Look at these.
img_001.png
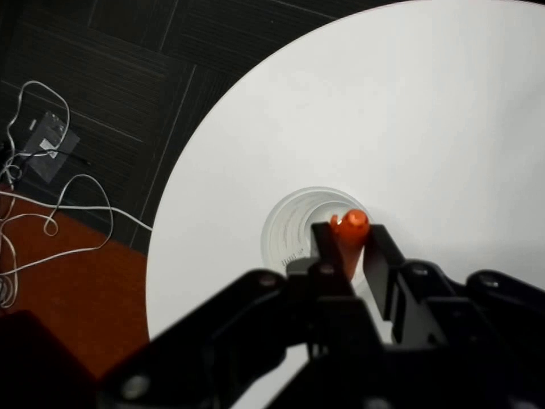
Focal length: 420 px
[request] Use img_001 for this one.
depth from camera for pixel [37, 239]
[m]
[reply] 1.451 meters
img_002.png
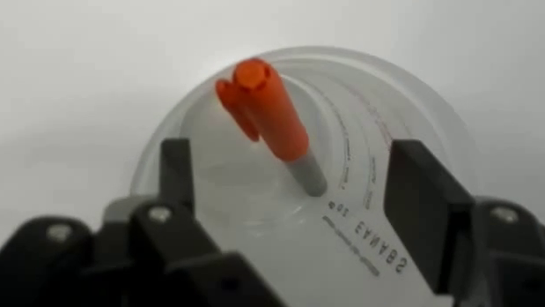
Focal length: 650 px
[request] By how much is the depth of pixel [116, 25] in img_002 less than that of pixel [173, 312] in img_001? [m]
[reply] 0.220 meters
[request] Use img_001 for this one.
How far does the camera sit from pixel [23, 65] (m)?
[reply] 1.431 meters
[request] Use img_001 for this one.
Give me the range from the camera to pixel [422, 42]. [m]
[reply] 0.399 meters
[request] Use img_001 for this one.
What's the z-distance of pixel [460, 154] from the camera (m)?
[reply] 0.392 meters
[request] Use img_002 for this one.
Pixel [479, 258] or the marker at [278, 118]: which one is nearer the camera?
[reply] Pixel [479, 258]
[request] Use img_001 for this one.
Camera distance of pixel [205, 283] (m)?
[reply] 0.469 meters
